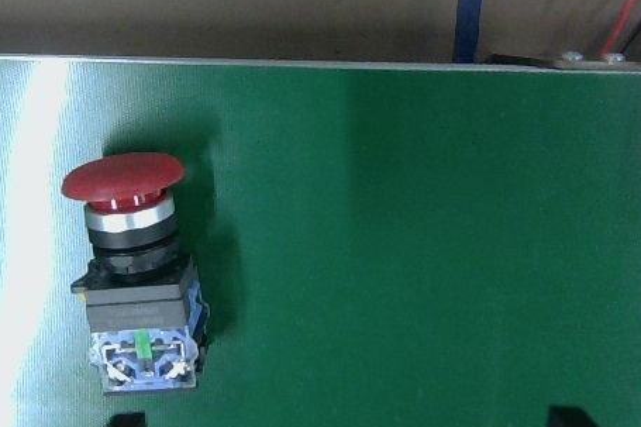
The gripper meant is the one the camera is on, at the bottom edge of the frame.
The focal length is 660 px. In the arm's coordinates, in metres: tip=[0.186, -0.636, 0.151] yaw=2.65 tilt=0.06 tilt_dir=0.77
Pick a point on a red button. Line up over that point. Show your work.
Red button: pixel (127, 182)
Where the gripper would land: (331, 306)
Gap right in the picture ≈ -0.064 m
Gap up in the picture ≈ 0.052 m
Picture right, in the arm's axes = (cos(yaw), sin(yaw)) = (cos(2.65), sin(2.65)) = (-0.882, 0.472)
Picture up, in the arm's axes = (-sin(yaw), cos(yaw)) = (-0.472, -0.882)
Move = gap right × picture right + gap up × picture up = -0.064 × (-0.882, 0.472) + 0.052 × (-0.472, -0.882) = (0.032, -0.076) m
Goal = tip + move = (0.186, -0.636) + (0.032, -0.076) = (0.218, -0.712) m
Length of the move = √(0.032² + (-0.076)²) = 0.082 m
Lined up before the move (within 0.02 m)? 0.082 ≥ 0.02, so no
